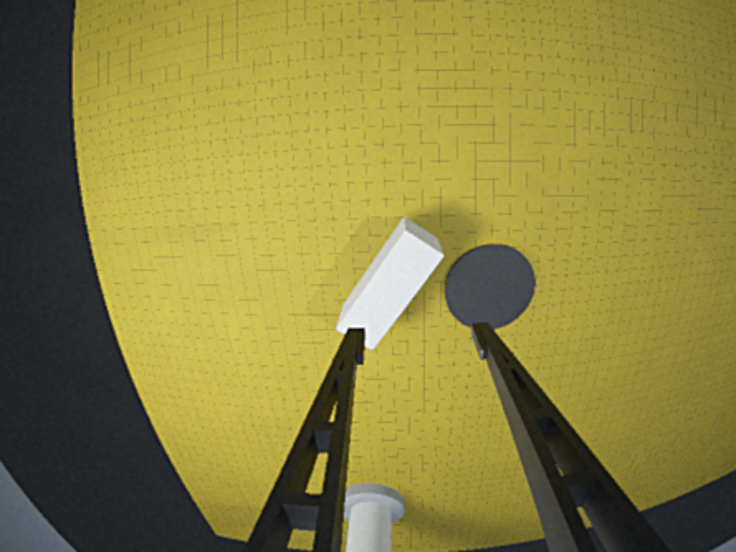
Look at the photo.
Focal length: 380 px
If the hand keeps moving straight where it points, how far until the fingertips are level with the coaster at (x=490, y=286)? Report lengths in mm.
191 mm
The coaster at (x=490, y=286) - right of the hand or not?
yes
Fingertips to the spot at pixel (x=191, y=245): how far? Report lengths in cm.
28.9 cm
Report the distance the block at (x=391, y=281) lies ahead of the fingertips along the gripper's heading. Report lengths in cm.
15.2 cm
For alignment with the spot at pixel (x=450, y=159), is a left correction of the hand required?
no
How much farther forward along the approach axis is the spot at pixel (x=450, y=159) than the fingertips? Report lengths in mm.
198 mm
